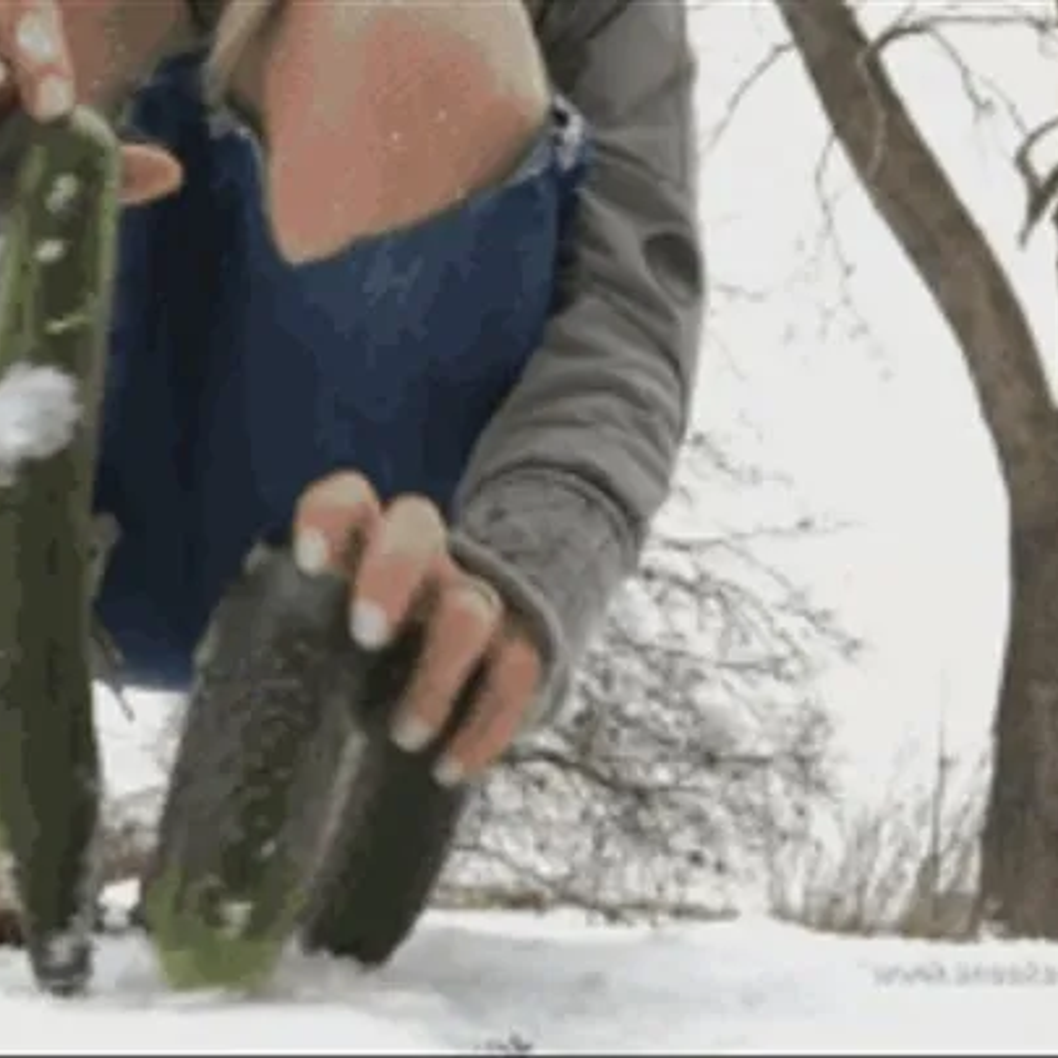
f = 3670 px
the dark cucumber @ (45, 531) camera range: 1.42 m
